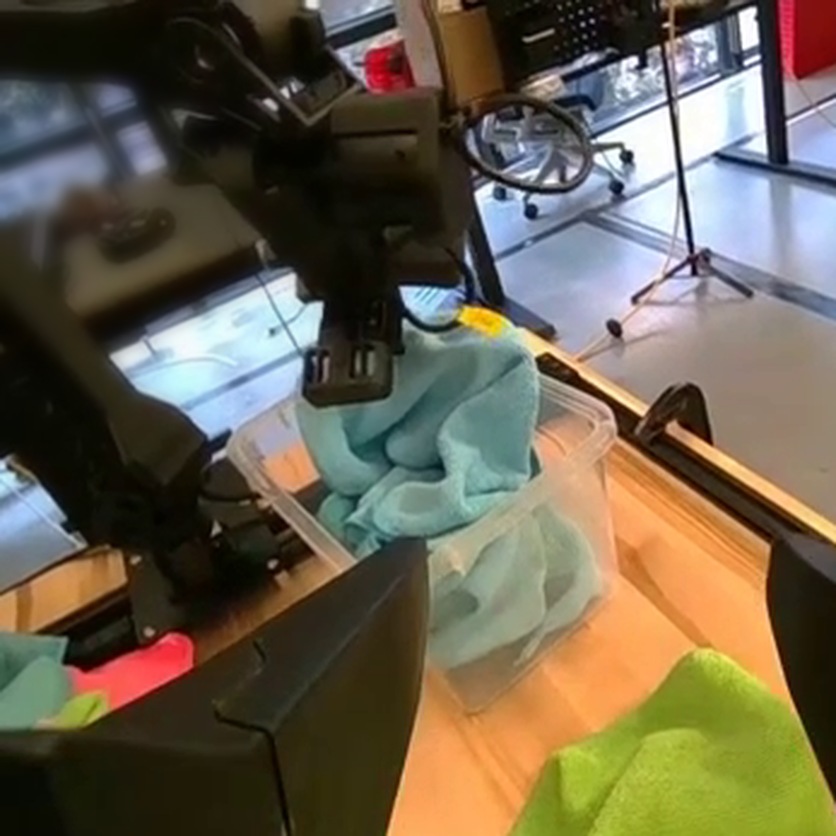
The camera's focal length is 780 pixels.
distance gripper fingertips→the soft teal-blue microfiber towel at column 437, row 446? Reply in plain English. Around 40.1 cm to the soft teal-blue microfiber towel at column 437, row 446.
